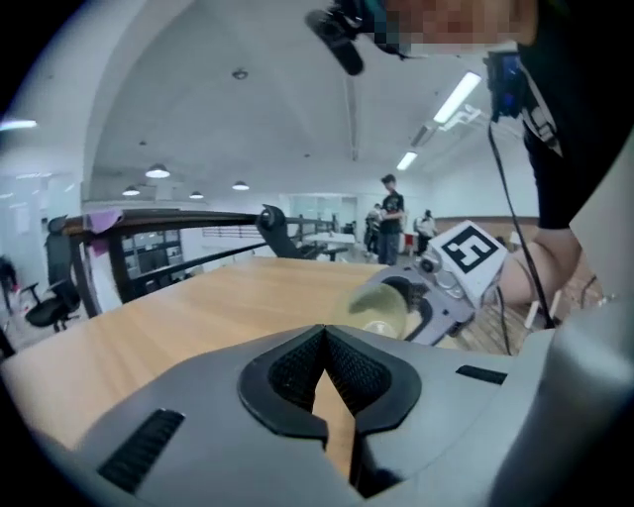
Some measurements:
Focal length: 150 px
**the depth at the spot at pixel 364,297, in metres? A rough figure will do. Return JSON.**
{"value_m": 0.20}

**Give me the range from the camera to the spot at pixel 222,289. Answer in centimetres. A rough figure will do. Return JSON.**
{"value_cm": 42}

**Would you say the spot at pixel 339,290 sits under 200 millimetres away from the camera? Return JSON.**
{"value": false}

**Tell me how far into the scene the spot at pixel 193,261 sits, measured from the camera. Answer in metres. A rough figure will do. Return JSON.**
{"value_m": 0.59}

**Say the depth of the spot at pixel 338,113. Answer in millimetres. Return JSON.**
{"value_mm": 2571}

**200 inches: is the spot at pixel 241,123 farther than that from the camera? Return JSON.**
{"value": false}

